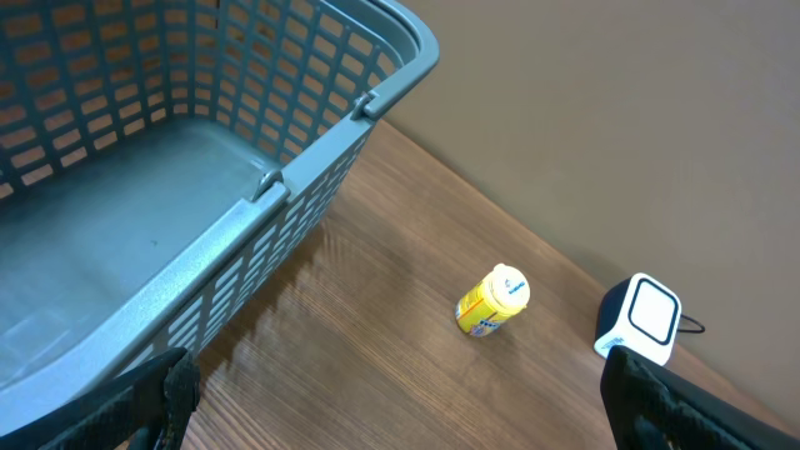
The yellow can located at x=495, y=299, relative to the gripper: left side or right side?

right

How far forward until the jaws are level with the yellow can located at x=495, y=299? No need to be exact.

31 centimeters

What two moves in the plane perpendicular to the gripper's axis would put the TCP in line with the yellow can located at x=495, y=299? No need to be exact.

right 11 centimeters, down 21 centimeters

